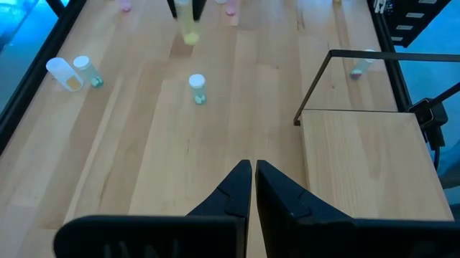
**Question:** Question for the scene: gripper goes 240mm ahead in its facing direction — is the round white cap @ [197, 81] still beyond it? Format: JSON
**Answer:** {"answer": true}

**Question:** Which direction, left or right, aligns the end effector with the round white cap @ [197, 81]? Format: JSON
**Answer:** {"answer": "left"}

